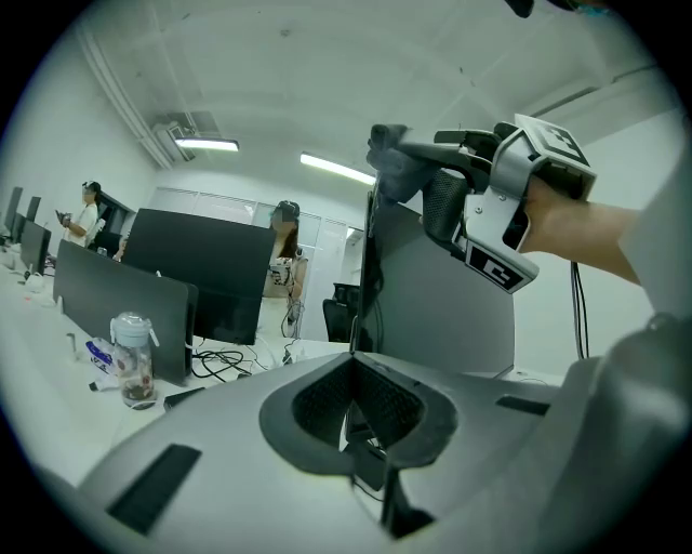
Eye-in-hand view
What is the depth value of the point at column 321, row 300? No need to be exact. ~265 centimetres
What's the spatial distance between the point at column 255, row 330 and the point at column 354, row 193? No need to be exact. ~317 centimetres
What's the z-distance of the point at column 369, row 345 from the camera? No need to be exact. ~19 centimetres
